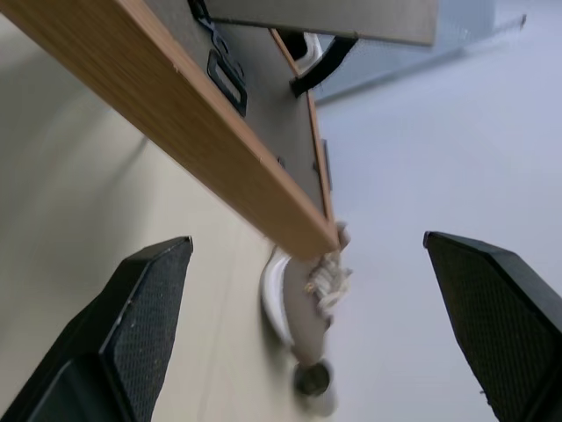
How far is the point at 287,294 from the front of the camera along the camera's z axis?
1.514 ft

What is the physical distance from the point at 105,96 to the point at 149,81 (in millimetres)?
14

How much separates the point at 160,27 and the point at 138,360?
0.081 m

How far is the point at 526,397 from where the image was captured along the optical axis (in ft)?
0.205

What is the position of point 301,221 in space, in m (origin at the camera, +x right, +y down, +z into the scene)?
(0.011, 0.005, 0.149)

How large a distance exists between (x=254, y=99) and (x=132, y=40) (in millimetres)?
63

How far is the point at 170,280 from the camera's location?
0.086 m

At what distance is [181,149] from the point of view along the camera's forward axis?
4.48 inches

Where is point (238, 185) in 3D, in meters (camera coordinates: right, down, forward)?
(-0.014, -0.009, 0.128)

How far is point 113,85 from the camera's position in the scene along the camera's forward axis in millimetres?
95

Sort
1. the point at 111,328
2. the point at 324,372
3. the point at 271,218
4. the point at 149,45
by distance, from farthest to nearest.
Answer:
the point at 324,372, the point at 271,218, the point at 149,45, the point at 111,328

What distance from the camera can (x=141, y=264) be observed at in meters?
0.074

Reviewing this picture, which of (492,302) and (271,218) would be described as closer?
(492,302)

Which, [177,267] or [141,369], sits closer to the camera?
[141,369]

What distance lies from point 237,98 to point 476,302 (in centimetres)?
9.8

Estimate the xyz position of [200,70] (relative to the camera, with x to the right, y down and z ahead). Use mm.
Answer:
(-23, -42, 105)

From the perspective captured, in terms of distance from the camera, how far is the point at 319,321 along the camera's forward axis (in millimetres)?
486

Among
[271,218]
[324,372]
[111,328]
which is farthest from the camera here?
[324,372]

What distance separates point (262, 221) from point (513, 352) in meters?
0.098

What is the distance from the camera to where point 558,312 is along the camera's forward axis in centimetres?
6.0

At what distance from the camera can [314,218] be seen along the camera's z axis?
0.151 meters

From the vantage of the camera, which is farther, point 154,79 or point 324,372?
point 324,372

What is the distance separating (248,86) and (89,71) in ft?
0.216
